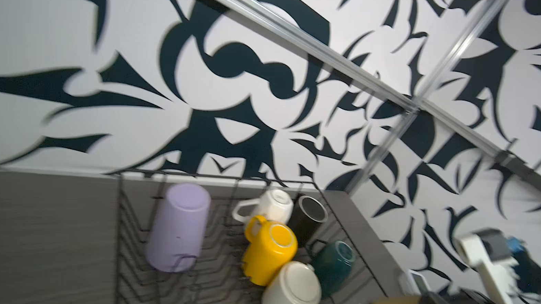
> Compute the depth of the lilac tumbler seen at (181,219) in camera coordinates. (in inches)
Looks like 13.5 in.
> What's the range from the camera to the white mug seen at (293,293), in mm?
Close to 385 mm.
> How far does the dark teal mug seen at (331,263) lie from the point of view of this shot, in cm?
46.7 cm.
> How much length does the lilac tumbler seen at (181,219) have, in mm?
Estimated 146 mm.
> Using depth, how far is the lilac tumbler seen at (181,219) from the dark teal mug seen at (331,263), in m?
Around 0.291 m, point to point.
